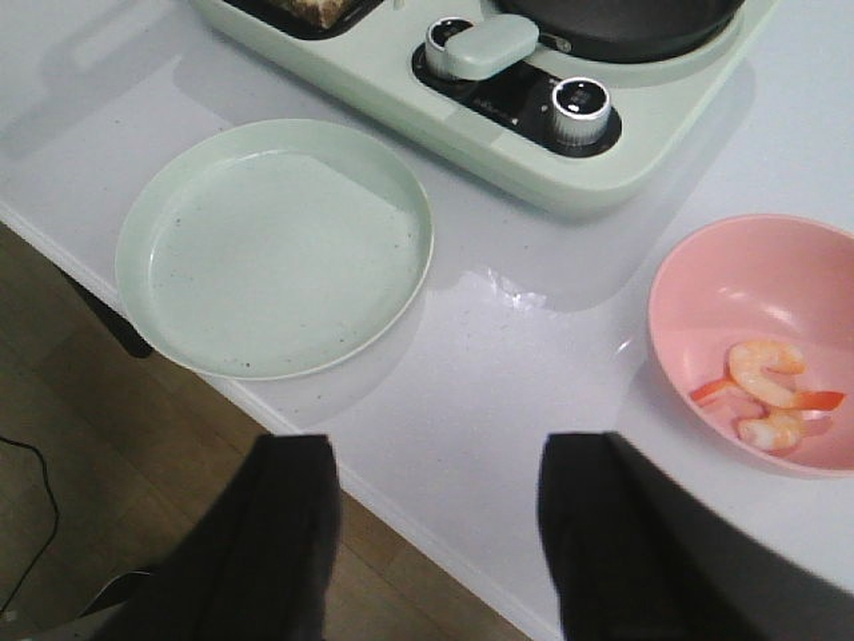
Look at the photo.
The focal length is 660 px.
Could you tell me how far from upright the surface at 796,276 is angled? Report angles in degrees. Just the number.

30

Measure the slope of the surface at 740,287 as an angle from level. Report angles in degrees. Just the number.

50

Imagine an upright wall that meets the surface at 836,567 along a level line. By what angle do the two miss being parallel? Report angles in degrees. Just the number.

90

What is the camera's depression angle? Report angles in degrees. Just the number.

62

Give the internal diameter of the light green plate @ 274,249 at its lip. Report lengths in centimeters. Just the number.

17.5

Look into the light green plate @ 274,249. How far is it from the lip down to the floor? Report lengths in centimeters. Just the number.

1.6

